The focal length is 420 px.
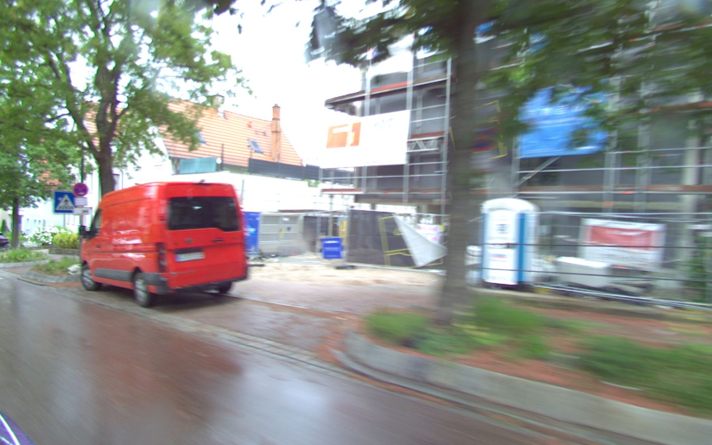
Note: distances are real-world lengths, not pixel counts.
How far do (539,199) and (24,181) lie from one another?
21791 mm

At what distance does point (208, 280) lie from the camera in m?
8.21

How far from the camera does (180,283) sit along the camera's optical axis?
7812mm

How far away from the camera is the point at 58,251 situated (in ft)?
82.0

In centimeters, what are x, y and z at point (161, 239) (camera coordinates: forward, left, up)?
(767, 357, -30)

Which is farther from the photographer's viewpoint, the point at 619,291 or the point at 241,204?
the point at 619,291

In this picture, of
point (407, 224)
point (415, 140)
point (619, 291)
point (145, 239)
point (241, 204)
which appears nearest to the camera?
point (145, 239)

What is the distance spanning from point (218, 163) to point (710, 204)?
20.3 metres

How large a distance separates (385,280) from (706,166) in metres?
9.52

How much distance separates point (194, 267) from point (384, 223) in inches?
281

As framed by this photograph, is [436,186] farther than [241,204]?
Yes

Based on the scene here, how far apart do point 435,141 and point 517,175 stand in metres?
3.79

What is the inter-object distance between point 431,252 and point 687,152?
732 centimetres

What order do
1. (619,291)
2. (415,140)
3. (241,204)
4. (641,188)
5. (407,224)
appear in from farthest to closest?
(415,140) → (407,224) → (641,188) → (619,291) → (241,204)

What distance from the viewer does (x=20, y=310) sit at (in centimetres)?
817

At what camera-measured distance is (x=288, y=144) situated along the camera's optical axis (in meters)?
35.0

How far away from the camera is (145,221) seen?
7.92 meters

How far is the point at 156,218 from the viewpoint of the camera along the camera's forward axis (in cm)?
771

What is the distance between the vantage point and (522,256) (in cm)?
1059

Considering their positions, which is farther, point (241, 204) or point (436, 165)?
point (436, 165)

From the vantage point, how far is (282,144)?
34395 millimetres

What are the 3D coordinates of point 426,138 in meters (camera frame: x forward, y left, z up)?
(15.59, -2.56, 3.02)

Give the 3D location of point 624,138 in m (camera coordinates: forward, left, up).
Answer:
(7.42, -4.62, 1.41)
